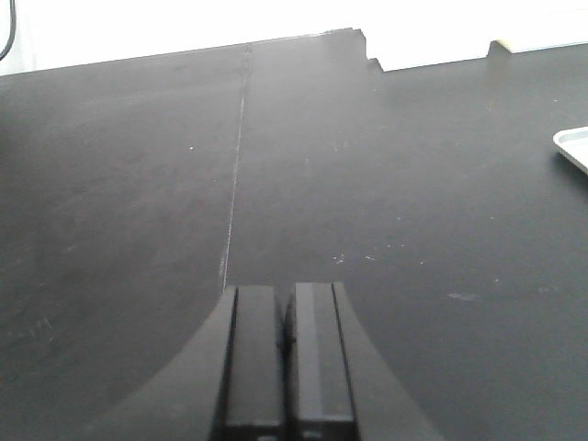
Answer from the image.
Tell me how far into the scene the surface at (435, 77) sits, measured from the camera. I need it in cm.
About 54.4 centimetres from the camera.

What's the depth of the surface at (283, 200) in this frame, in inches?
15.2 inches or so.

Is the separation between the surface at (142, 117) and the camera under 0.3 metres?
no

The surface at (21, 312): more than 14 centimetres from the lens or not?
yes

